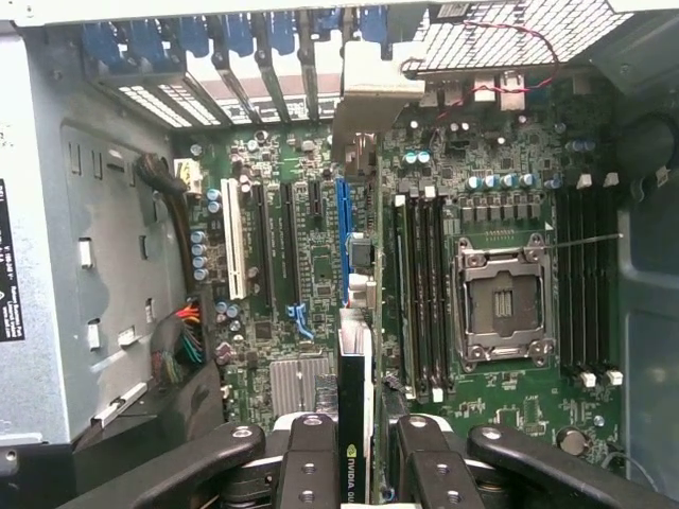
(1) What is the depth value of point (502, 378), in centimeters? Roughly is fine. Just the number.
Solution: 32
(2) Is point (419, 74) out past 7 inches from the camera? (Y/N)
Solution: Y.
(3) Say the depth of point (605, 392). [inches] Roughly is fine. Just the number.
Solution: 13
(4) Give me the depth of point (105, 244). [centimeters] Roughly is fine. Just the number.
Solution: 21
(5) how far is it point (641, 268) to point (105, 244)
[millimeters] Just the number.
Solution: 348
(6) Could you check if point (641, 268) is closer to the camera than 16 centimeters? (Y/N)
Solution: N.
